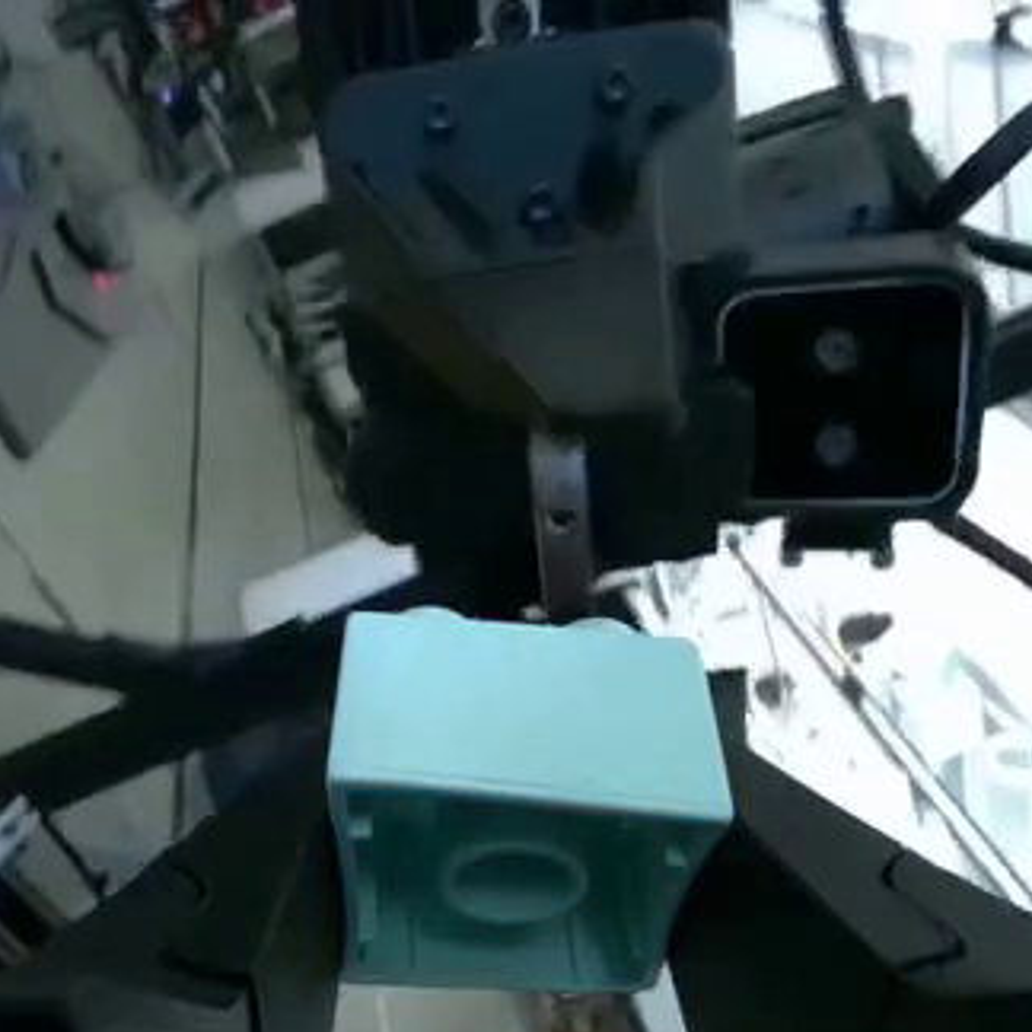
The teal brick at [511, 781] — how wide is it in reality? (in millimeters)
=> 32 millimeters
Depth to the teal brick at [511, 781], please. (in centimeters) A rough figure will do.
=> 8 centimeters
